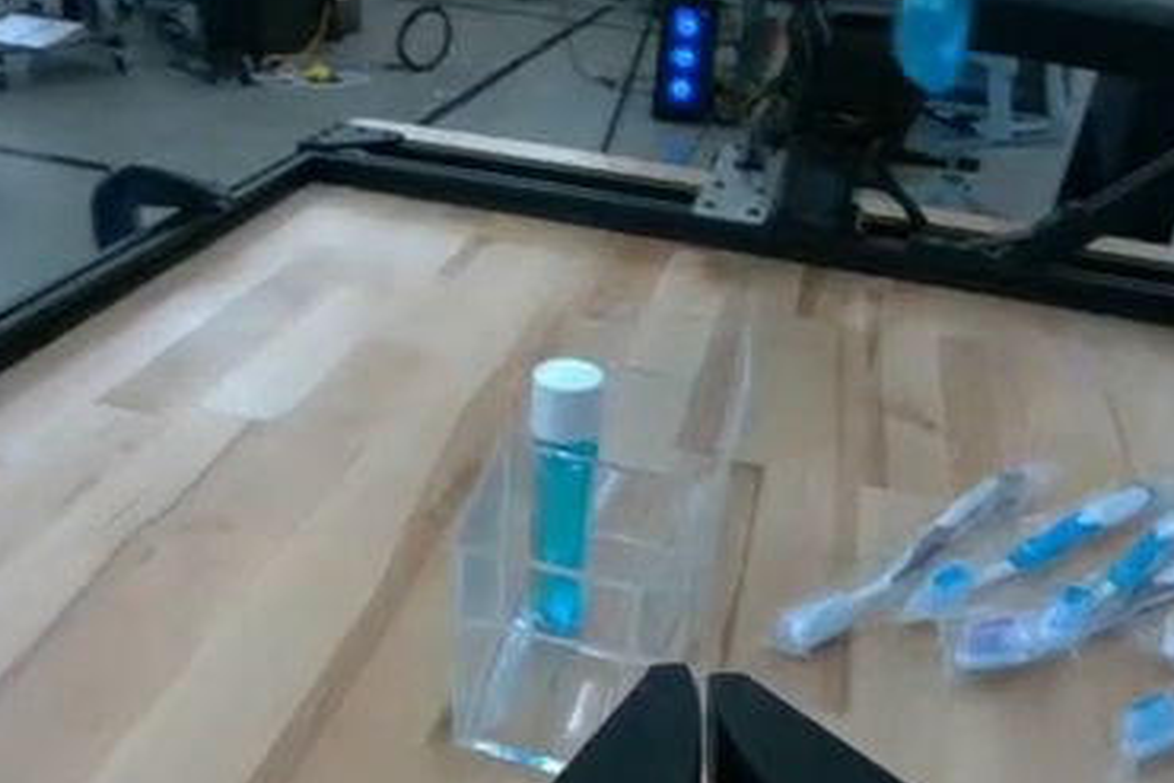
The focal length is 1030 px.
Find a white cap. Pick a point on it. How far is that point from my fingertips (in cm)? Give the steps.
Where the fingertips would meet: at (703, 715), depth ≈ 11.0 cm
White cap: at (567, 396), depth ≈ 31.0 cm
Ahead = object depth − fingertip depth = 31.0 − 11.0 = 20.0 cm
Right of the fingertips ≈ -2.2 cm
Down from the fingertips ≈ -6.1 cm
Straight-line distance = √(ahead² + right² + down²) = √(20.0² + (-2.2)² + (-6.1)²) = 21.0 cm
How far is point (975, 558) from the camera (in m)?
0.403
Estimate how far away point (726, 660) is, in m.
0.345
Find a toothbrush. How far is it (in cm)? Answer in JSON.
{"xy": [1159, 724], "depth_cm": 33.3}
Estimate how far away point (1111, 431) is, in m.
0.503
